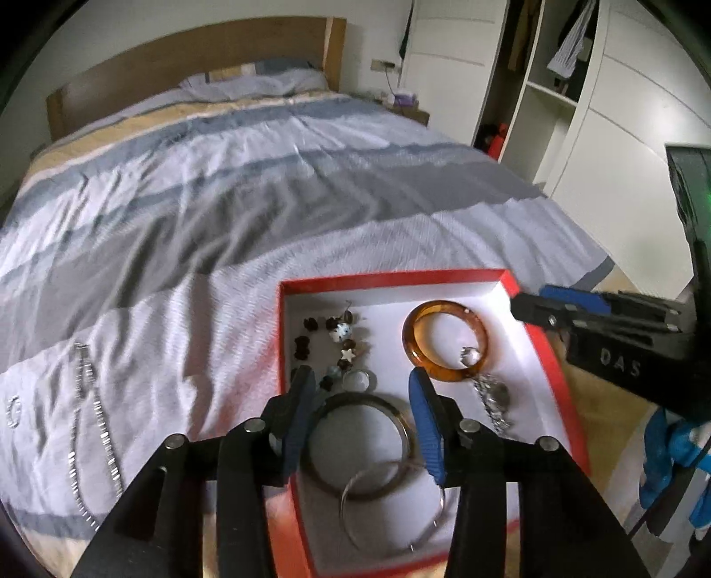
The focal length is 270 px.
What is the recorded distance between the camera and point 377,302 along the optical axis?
0.763 feet

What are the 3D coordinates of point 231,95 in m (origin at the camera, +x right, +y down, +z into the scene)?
(-0.587, -0.939, 0.873)

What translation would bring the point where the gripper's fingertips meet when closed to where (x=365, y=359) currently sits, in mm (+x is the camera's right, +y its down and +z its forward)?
(3, 8, 74)

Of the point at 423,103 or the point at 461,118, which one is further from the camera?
the point at 423,103

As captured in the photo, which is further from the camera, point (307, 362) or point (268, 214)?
point (268, 214)

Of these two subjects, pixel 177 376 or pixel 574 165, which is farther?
pixel 574 165

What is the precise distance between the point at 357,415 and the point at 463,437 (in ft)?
0.385

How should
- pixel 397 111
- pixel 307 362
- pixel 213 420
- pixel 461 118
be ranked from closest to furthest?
1. pixel 213 420
2. pixel 307 362
3. pixel 461 118
4. pixel 397 111

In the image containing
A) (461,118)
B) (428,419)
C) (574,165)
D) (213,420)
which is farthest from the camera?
(461,118)

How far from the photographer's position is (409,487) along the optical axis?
0.150 m

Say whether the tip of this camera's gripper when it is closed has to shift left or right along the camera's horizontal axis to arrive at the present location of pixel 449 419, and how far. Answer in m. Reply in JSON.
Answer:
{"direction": "right", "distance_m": 0.029}

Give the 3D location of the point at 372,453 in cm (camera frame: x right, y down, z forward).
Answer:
(0.7, 9.9, 16.1)

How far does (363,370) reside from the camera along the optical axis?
0.199 meters

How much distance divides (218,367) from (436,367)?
6.51 inches

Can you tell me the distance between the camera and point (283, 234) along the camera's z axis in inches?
10.98

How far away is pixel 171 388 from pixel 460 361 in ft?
0.755

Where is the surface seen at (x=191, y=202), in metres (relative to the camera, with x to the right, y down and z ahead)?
(-0.240, -0.142, 0.315)

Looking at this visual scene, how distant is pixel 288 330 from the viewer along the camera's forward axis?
7.86 inches

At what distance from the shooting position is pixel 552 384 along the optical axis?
17.6 centimetres

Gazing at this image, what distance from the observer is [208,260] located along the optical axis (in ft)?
0.807

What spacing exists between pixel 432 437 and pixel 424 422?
12 millimetres

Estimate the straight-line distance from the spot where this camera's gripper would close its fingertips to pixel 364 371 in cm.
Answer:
6.9

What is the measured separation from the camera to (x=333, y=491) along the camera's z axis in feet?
0.465

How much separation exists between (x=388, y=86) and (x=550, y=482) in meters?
2.103

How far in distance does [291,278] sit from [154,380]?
152 millimetres

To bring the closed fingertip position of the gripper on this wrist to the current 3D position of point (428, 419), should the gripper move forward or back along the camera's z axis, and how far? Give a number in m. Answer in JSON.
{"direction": "back", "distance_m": 0.046}

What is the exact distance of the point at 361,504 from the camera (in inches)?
5.49
